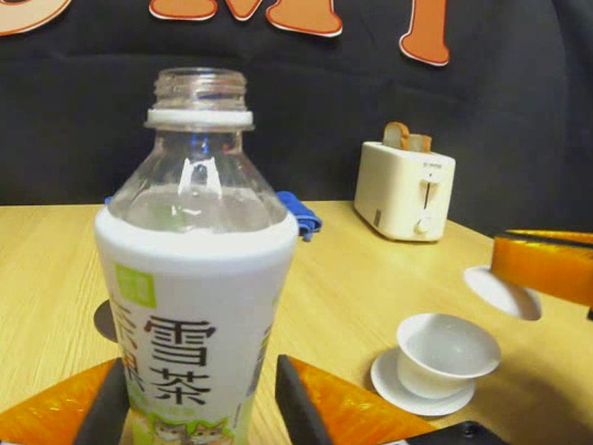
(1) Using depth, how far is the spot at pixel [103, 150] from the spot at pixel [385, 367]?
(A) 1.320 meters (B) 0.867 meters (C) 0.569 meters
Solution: (C) 0.569 meters
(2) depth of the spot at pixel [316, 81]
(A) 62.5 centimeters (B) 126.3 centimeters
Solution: (A) 62.5 centimeters
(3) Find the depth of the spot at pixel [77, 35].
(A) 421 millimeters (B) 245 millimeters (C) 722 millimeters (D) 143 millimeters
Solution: (A) 421 millimeters
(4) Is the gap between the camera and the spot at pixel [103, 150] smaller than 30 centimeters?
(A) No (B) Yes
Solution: (A) No
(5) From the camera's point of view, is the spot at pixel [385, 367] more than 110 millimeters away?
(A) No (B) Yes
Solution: (B) Yes
